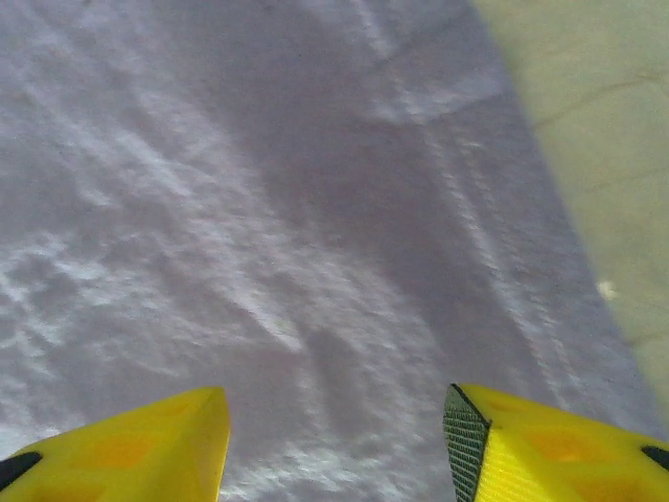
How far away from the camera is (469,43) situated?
9.7cm

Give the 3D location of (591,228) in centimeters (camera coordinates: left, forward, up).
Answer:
(-6.7, 10.5, 0.6)

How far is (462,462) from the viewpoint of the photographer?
8.2cm

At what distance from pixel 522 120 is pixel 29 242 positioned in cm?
17.1

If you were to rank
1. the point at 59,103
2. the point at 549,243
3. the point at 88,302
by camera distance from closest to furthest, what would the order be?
1. the point at 549,243
2. the point at 59,103
3. the point at 88,302

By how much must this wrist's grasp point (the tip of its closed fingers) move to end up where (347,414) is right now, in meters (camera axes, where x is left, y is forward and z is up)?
(-0.005, 0.052, -0.022)

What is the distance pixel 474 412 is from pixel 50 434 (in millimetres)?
204

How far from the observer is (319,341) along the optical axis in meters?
0.14

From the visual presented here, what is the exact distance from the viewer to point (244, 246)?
0.13 meters

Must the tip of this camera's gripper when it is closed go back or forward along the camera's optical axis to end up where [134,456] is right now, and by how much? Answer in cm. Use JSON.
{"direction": "back", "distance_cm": 2.2}

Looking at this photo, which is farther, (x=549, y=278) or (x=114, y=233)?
(x=114, y=233)

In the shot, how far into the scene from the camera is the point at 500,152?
0.10 metres

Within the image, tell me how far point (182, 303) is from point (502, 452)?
0.12 m

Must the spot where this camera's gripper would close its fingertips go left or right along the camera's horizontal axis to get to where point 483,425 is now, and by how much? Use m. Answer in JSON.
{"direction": "right", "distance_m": 0.025}

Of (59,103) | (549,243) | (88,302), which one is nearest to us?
(549,243)

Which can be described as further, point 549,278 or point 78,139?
point 78,139

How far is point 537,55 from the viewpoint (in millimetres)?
95

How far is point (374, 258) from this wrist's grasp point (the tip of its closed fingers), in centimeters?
4.6

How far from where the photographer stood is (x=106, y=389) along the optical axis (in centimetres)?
17.2

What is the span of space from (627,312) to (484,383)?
44mm

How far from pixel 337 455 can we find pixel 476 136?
12.1 centimetres

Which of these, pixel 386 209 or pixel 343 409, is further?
pixel 343 409

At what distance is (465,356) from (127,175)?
0.400ft

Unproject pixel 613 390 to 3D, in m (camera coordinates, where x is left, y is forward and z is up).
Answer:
(-0.082, 0.118, -0.040)

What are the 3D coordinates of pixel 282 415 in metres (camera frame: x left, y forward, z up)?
(0.017, 0.152, -0.061)

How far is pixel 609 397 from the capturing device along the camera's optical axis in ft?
0.39

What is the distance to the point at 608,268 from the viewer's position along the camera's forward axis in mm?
107
